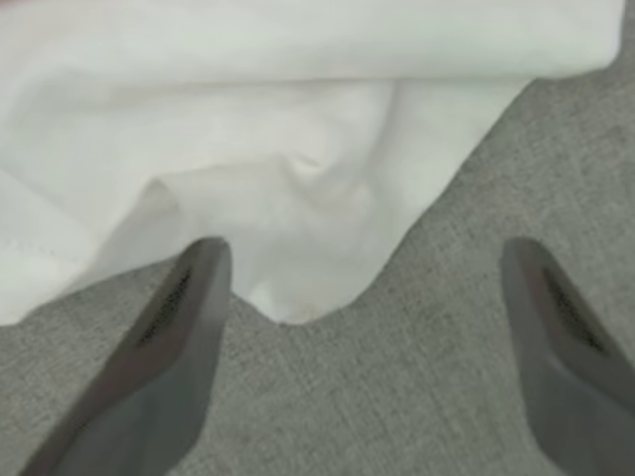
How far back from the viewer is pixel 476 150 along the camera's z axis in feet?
0.47

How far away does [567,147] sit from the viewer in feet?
0.47

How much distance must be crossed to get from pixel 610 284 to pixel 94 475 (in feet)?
0.39

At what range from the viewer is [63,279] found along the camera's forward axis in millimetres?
135

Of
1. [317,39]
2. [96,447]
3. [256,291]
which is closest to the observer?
[96,447]

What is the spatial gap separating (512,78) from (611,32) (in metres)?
0.02

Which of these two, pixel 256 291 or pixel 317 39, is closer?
pixel 317 39

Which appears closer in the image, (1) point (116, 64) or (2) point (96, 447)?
(2) point (96, 447)

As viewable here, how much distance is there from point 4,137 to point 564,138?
0.367 feet

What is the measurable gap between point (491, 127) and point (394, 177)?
0.081 feet

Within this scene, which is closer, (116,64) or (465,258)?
(116,64)

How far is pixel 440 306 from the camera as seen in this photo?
15.1 cm

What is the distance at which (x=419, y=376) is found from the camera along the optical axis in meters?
0.15

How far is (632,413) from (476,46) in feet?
0.24

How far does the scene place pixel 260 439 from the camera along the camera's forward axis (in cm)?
15.7

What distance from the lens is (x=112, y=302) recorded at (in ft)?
0.49

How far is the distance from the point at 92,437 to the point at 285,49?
2.89 inches

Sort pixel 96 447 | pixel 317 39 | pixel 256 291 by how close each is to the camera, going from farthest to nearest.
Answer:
pixel 256 291 → pixel 317 39 → pixel 96 447

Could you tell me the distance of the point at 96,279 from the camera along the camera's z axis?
14.0 centimetres

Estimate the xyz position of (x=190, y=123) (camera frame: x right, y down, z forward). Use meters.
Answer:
(-0.024, -0.022, 0.129)

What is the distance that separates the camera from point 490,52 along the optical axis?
0.407ft

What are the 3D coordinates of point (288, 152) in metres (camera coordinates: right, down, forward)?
(-0.005, -0.016, 0.128)

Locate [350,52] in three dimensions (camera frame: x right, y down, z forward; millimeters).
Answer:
(6, -33, 121)
